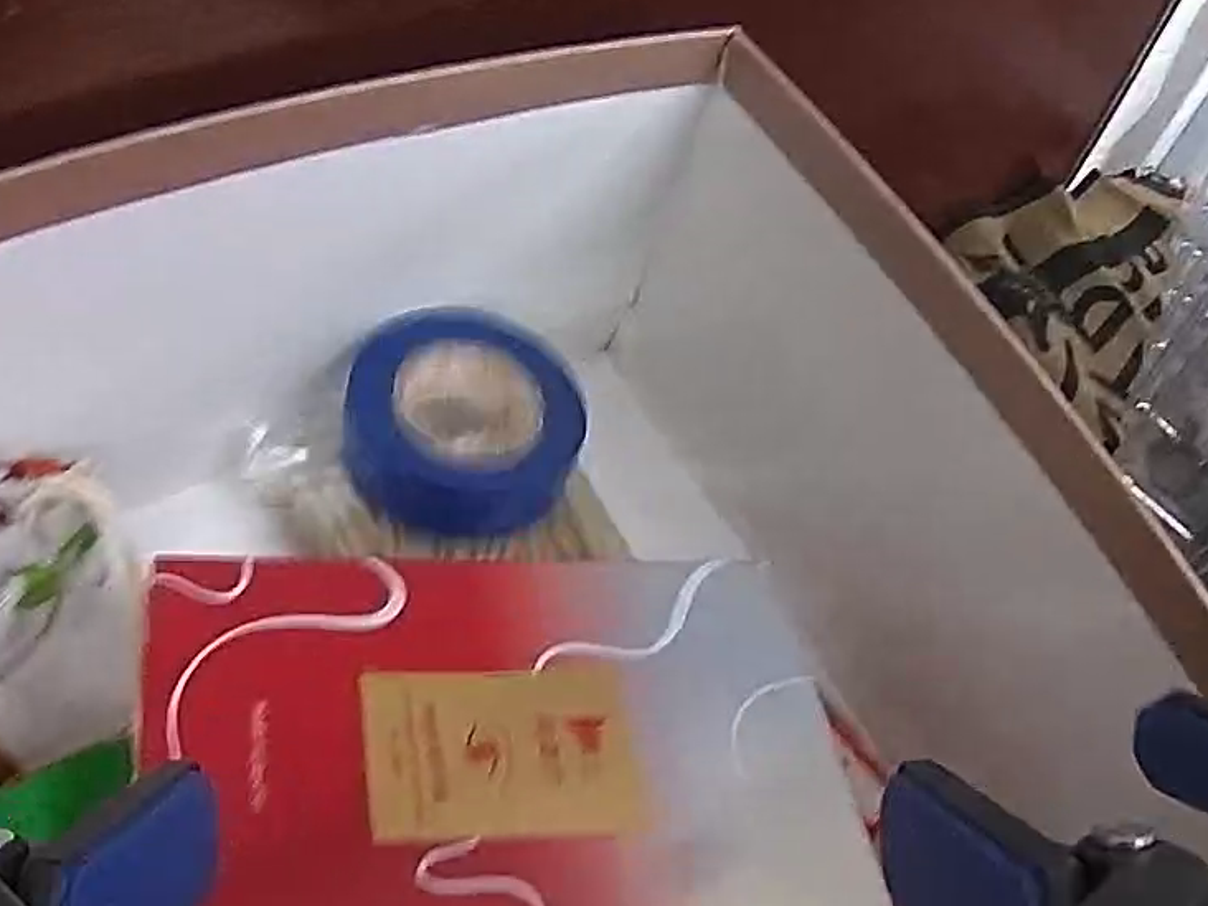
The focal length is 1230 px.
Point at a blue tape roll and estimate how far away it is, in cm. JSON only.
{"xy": [484, 474], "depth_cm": 27.2}
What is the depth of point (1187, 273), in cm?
45.3
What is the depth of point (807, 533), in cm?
30.7
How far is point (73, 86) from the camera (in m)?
0.196
